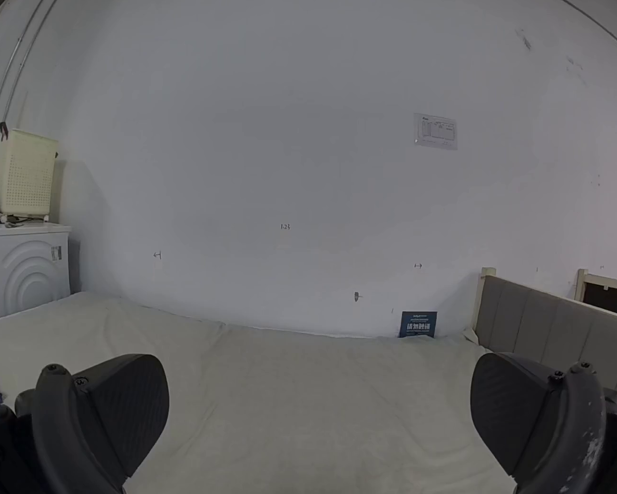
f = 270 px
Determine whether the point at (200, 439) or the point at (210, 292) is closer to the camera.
That would be the point at (200, 439).
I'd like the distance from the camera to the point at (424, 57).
The depth is 105.9 cm.
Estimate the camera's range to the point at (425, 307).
Roughly 116.2 cm from the viewpoint.
